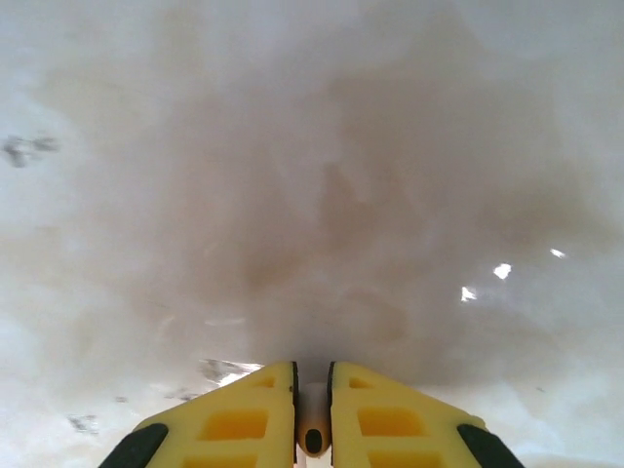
**Estimate how far from the lens the pale pink earbud seen at <312, 429> is. Write numbers in words.**
nine centimetres

**Give me the range from the camera to the surface at <364, 425>. Write numbers in words.**
seven centimetres

**Quick sanity check: the surface at <211, 178> more than 6 centimetres out from the camera? True or false?**
true

**the depth at the surface at <127, 114>? Write numbers in words.**
eight centimetres

**How far from the camera would you say the surface at <334, 215> is? Write numbers in words.**
nine centimetres

**What's the distance to the surface at <122, 59> from the camera position? Write numbers in words.**
eight centimetres

**Out of the surface at <230, 287> and the surface at <206, 409>, which one is the farther away?**
the surface at <230, 287>

**How much distance lies between the pale pink earbud seen at <312, 429> and the surface at <334, 215>, point to point? Write numbers in words.**
five centimetres

